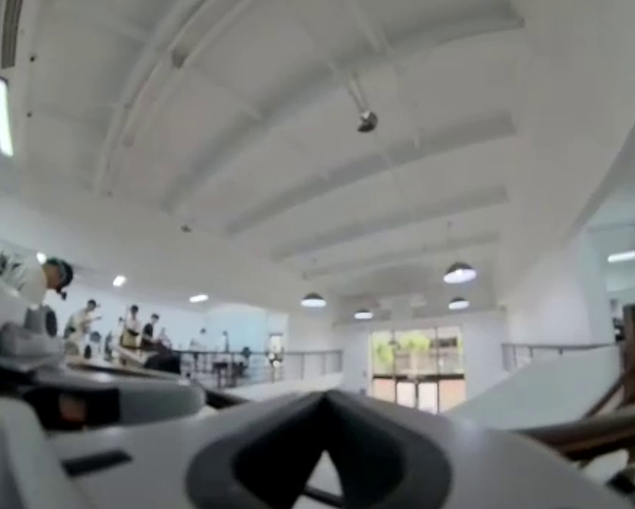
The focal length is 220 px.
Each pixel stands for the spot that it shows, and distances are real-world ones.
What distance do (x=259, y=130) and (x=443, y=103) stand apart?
2180 millimetres

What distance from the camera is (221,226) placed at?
4.760 m

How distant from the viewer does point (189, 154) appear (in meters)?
2.843

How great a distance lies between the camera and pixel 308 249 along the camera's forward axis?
17.334 feet

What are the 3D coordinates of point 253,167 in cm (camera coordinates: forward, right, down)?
(327.7, -97.8, -134.8)

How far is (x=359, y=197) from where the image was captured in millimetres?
3806

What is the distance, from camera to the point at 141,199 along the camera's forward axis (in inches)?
138.54

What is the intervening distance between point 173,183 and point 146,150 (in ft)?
2.606

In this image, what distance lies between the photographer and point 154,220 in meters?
3.899

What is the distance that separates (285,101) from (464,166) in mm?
2644

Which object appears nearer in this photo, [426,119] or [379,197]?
[426,119]

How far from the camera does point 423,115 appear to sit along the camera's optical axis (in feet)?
7.672

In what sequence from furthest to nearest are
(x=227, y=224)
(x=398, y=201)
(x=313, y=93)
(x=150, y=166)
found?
(x=227, y=224) → (x=398, y=201) → (x=150, y=166) → (x=313, y=93)

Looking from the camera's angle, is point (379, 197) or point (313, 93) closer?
point (313, 93)

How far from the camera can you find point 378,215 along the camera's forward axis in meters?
4.295

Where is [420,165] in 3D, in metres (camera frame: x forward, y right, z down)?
(3.006, 1.501, -1.352)

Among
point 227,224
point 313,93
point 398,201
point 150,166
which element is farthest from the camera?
point 227,224

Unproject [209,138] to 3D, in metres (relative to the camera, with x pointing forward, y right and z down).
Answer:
(2.656, -1.416, -1.568)

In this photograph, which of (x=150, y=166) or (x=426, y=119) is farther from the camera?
(x=150, y=166)

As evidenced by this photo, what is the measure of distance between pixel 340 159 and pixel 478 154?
6.598ft

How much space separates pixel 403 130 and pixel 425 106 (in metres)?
0.412

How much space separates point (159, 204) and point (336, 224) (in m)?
3.585

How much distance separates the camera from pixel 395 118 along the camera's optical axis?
2438 mm
